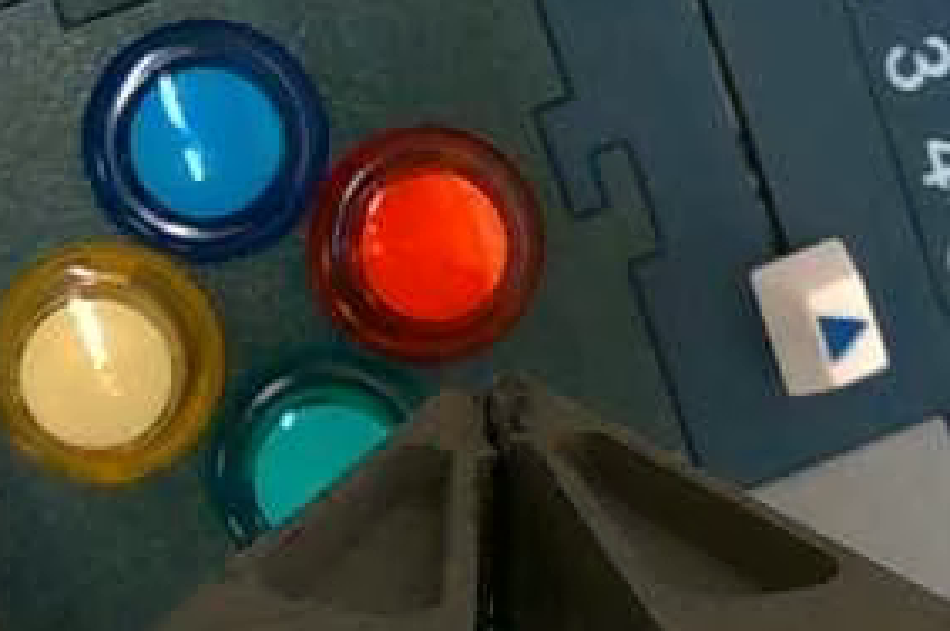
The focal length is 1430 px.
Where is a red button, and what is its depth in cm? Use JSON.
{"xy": [431, 239], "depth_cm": 19.4}
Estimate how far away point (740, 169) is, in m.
0.206
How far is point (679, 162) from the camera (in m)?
0.206
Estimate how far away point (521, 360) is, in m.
0.204
